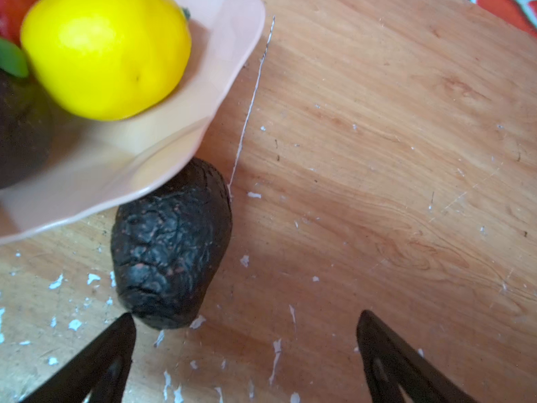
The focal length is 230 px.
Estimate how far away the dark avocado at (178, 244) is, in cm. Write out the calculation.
Real size ≈ 5.1 cm
Edges: (116, 216), (219, 263)
Size in the image = √((219 − 116)² + (263 − 216)²) = 113 px
Distance = focal length × real size / size in the image = 230 × 5.1 / 113 = 10.4 cm
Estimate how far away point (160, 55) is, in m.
0.12
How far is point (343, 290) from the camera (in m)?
0.16
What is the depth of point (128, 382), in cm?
12.4
